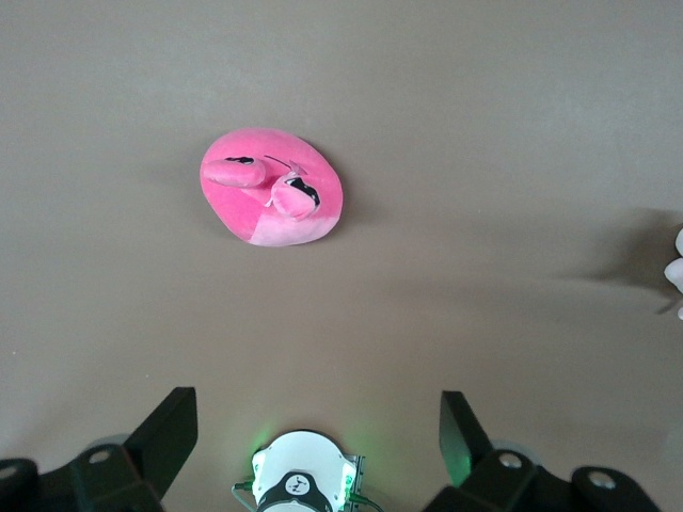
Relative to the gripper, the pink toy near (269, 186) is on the left.
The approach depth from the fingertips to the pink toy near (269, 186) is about 299mm.
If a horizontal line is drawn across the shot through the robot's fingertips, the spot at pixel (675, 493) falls below it.
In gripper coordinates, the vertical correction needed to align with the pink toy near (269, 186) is 118mm up.
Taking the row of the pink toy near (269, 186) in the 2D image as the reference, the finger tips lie below it.
